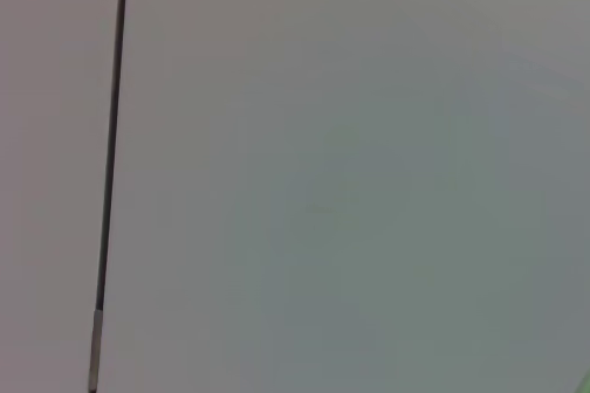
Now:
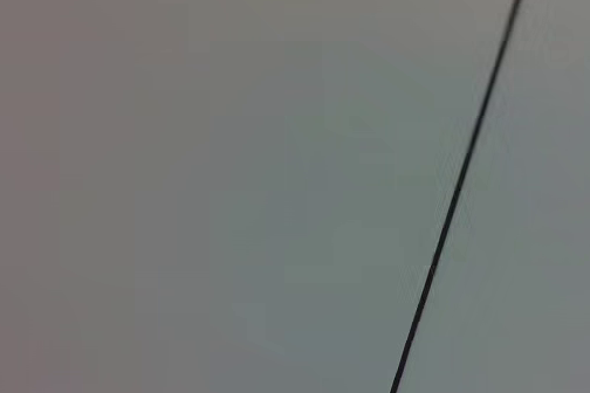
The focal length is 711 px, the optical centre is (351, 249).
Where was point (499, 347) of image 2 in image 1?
[206, 204]
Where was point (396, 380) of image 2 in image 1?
[101, 266]
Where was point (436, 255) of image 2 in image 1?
[111, 119]
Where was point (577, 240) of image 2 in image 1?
[262, 71]
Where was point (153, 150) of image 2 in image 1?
out of view
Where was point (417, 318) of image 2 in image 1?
[108, 193]
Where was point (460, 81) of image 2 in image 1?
out of view
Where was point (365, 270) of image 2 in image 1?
[33, 153]
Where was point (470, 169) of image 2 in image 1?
[125, 12]
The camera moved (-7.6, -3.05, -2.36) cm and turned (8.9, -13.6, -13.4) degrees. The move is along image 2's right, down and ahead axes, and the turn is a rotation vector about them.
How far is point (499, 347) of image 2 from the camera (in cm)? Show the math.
In image 1: (206, 204)
Lens distortion: small
With the camera's turn undone = (206, 204) rotated by (-8.9, 13.6, 13.4) degrees = (377, 302)
Parallax in x = 377 − 499 = -122 px
Pixels from centre = 377 − 351 = 26 px
Depth = (focal length × move right − pixels from centre × move ahead) / parallax = (711 × (-7.6) − 26 × (-2.36)) / (-122) = (-5403.6 − (-61.36)) / (-122) = -5342.24 / (-122) = 43.8 cm
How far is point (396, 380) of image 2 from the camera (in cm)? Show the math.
In image 1: (101, 266)
Lens distortion: small
With the camera's turn undone = (101, 266) rotated by (-8.9, 13.6, 13.4) degrees = (267, 336)
Parallax in x = 267 − 396 = -129 px
Pixels from centre = 267 − 351 = -84 px
Depth = (focal length × move right − pixels from centre × move ahead) / parallax = (711 × (-7.6) − (-84) × (-2.36)) / (-129) = (-5403.6 − 198.24) / (-129) = -5601.84 / (-129) = 43.4 cm
